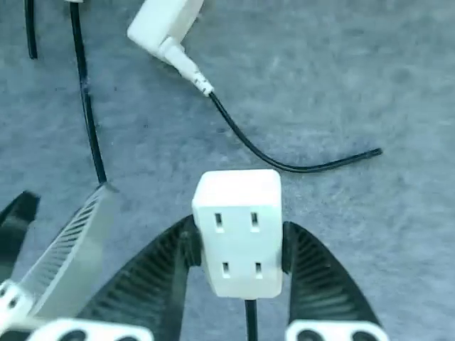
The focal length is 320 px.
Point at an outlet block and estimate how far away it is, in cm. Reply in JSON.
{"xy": [236, 245], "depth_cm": 12.0}
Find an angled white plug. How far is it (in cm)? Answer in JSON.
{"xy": [164, 24], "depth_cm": 19.5}
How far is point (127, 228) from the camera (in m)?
0.235
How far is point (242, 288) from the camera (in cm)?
13.1
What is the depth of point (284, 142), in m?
0.209
